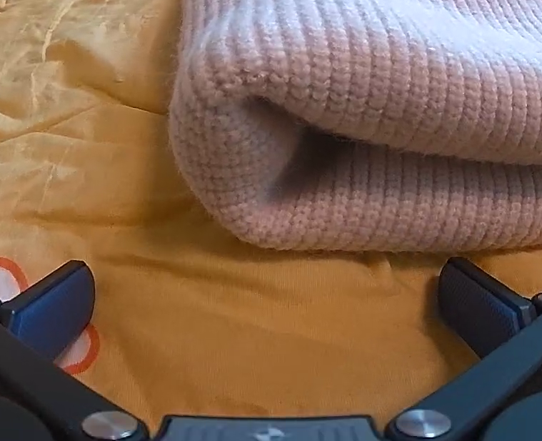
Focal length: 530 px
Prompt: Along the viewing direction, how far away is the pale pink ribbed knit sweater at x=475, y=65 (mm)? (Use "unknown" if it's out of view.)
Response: 119 mm

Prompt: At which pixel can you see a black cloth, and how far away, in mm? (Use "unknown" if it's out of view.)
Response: unknown

